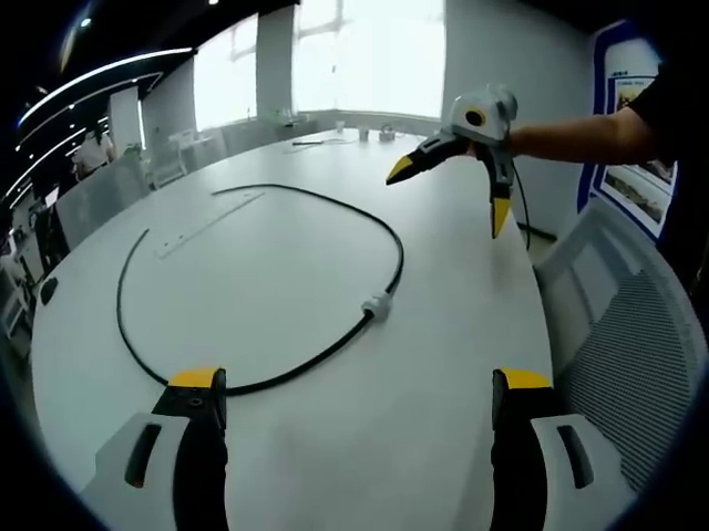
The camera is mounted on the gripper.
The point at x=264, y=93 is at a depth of 229.9 centimeters.
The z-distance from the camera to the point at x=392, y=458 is 12.6 centimeters.
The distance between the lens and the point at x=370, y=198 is 47.8 centimeters.
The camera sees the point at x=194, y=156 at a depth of 255.4 centimeters.
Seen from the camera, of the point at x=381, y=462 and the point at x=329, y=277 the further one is the point at x=329, y=277.
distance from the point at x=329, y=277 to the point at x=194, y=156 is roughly 368.9 centimeters
